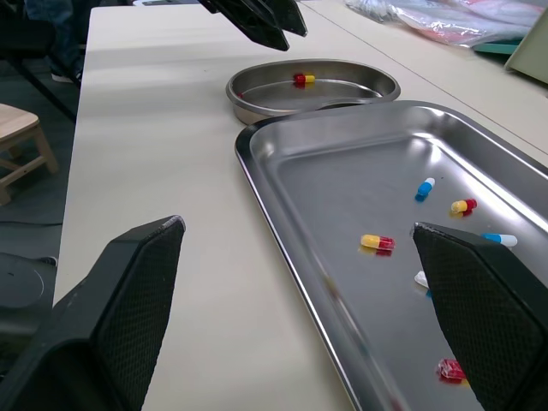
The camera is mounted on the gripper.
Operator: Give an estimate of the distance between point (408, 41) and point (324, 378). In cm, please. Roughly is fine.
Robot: about 57 cm
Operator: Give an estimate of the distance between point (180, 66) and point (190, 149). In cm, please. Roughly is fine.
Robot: about 19 cm
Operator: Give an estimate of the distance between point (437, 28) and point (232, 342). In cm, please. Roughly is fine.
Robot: about 61 cm
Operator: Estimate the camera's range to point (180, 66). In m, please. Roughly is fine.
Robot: about 0.42 m
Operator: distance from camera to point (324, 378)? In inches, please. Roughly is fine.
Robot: about 6 in
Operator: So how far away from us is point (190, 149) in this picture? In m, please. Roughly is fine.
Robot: about 0.28 m
